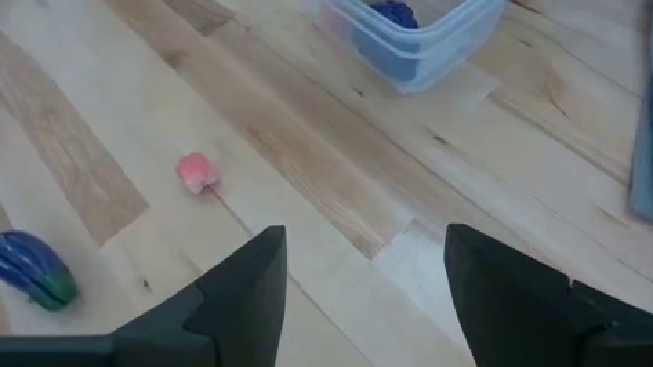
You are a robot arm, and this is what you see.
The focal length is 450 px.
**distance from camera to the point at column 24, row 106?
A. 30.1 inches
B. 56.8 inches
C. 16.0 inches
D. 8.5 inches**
C

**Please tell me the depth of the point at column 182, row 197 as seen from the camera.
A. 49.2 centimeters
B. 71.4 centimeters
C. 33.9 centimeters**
C

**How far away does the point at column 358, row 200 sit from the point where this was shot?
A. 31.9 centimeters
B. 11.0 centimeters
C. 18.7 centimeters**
A

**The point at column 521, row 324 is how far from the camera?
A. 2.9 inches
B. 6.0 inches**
A

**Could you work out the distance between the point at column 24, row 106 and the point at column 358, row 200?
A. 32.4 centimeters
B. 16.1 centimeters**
A

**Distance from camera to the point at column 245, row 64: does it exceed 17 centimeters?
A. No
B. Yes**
B

